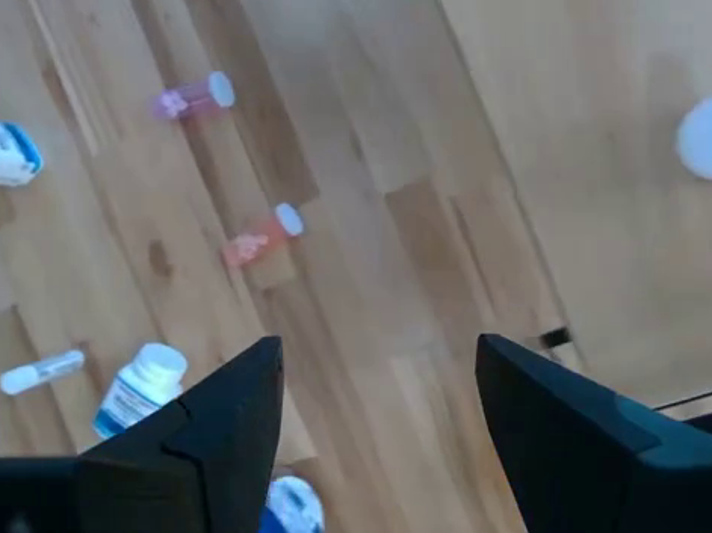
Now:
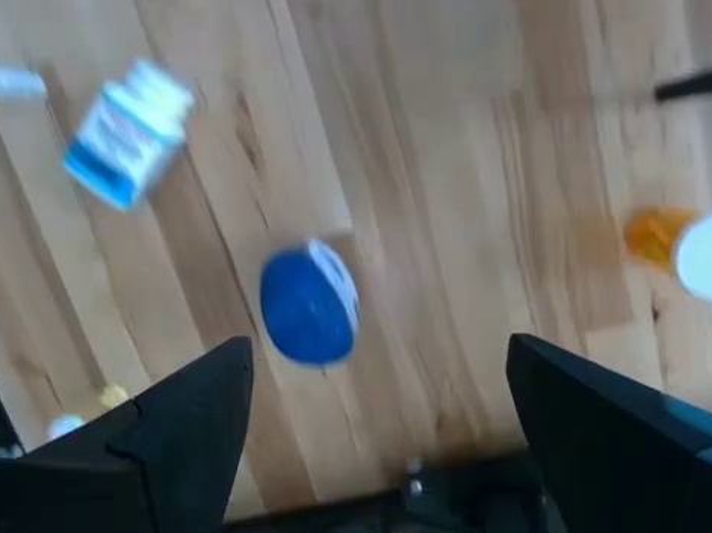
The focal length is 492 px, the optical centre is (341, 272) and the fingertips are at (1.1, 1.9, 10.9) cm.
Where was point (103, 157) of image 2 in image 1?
[120, 422]
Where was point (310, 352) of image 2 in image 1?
out of view
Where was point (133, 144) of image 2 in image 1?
[141, 411]
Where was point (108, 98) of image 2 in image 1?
[122, 380]
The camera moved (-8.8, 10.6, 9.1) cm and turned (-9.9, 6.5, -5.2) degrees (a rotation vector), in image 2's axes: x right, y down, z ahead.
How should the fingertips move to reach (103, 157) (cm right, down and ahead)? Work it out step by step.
In image 1: (120, 422)
Lens distortion: small
With the camera's turn undone = (120, 422) rotated by (9.9, -6.5, 5.2) degrees = (49, 316)
Disparity in y = 316 - 157 = 159 px
Pixels from centre = 316 - 272 = 44 px
Depth = (focal length × move down - pixels from centre × move ahead) / disparity = (492 × 10.6 - 44 × 9.1) / 159 = (5215.2 - 400.4) / 159 = 4814.8 / 159 = 30.3 cm
Right of the camera = (x - centre x) × depth / focal length = (103 - 341) × 30.3 / 492 = -14.7 cm
Down from the camera = (y - centre y) × depth / focal length = (157 - 272) × 30.3 / 492 = -7.1 cm
Offset = (right, down, depth) - fingertips = (-14.7, -7.1, 30.3) - (1.1, 1.9, 10.9) = (-15.8, -9.0, 19.4) cm
Between the fingers? no
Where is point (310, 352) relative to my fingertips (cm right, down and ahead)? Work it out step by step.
In image 1: out of view, so can't triangulate
Estimated depth ≈ 26.4 cm
Right of the camera = (x - centre x) × depth / focal length = (310 - 341) × 26.4 / 492 = -1.7 cm
Down from the camera = (y - centre y) × depth / focal length = (352 - 272) × 26.4 / 492 = 4.3 cm
Offset = (right, down, depth) - fingertips = (-1.7, 4.3, 26.4) - (1.1, 1.9, 10.9) = (-2.8, 2.4, 15.5) cm
Between the fingers? no
